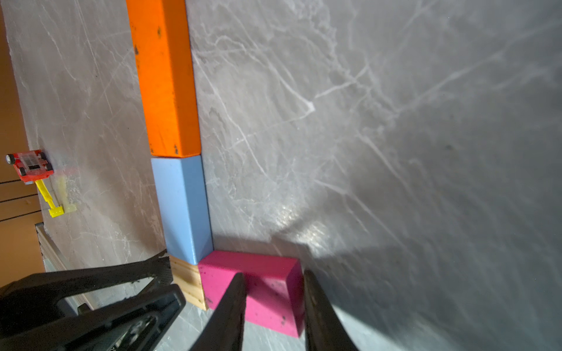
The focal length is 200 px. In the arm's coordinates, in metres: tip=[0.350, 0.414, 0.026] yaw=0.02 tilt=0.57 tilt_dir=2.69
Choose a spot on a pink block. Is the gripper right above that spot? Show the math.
Pink block: pixel (272, 274)
Going straight down, the gripper lands at: (276, 283)
Gap right in the picture: about 0.000 m
Gap up in the picture: about 0.007 m
Picture right, in the arm's axes = (cos(yaw), sin(yaw)) = (cos(0.02), sin(0.02)) = (1.000, 0.020)
Picture up, in the arm's axes = (-sin(yaw), cos(yaw)) = (-0.020, 1.000)
Move = gap right * picture right + gap up * picture up = 0.000 * (1.000, 0.020) + 0.007 * (-0.020, 1.000) = (0.000, 0.007) m
Target = tip + move = (0.350, 0.414) + (0.000, 0.007) = (0.350, 0.421) m
Distance to move = sqrt(0.000^2 + 0.007^2) = 0.007 m
Lined up (within 0.02 m)? 0.007 < 0.02, so yes
